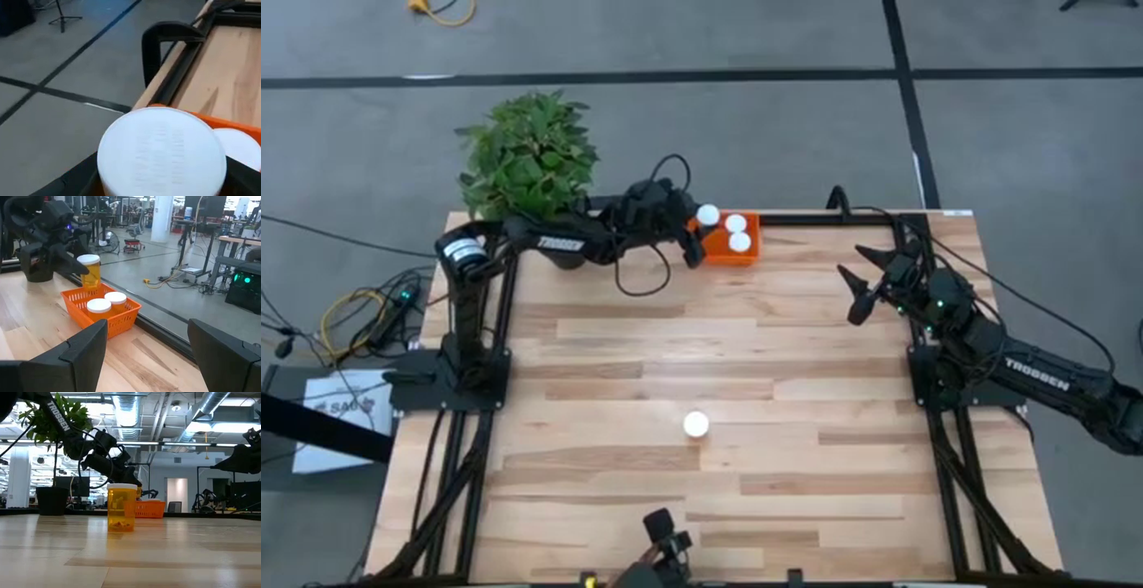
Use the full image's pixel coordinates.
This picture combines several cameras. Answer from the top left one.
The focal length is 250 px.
Looking down the gripper's axis, how far ahead of the tips is the black clamp at (153, 45)? I need it in m. Answer: 0.324 m
